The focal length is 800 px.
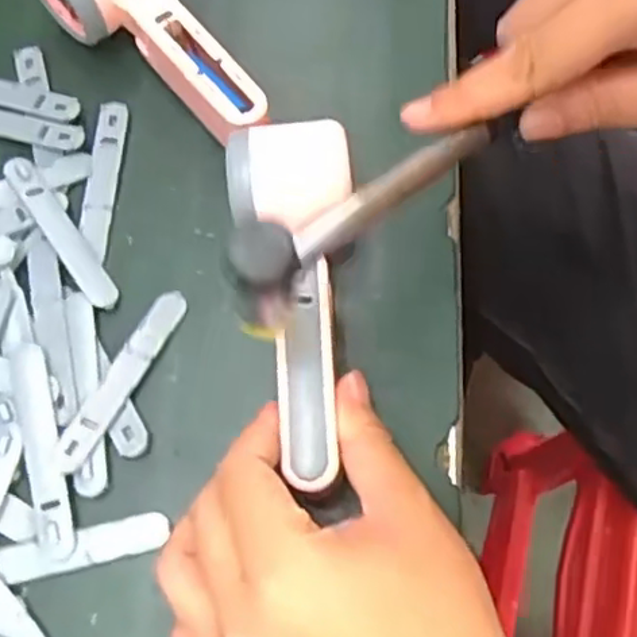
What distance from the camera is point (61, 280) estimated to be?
38.5 cm

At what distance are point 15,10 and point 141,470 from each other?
276 mm

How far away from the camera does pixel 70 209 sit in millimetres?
403

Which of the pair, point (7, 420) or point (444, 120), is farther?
point (7, 420)

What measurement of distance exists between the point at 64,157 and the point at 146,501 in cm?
18.2

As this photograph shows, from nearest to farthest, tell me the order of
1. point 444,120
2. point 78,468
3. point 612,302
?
point 444,120 → point 78,468 → point 612,302

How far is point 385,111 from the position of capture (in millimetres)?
454

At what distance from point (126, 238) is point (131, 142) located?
57 mm

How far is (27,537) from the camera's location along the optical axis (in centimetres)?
34.6

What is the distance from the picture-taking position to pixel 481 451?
1.107 metres

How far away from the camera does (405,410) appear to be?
357 mm

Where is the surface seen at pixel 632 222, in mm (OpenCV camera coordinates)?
(190, -59, 478)

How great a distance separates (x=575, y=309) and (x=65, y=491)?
29.5 cm

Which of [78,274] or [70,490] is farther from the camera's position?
[78,274]

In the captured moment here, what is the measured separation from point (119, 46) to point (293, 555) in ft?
0.979

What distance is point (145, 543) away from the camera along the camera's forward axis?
34.4 centimetres

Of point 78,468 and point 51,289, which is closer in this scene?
point 78,468

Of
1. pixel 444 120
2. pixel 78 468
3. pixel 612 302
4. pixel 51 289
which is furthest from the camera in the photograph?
pixel 612 302

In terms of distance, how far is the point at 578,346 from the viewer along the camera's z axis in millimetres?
464

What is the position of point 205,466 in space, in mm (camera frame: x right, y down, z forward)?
(-50, 65, 357)

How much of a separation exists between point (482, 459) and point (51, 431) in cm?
83.8

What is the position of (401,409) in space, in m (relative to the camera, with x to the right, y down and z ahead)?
(0.037, 0.041, 0.357)

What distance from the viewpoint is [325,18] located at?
0.458 m
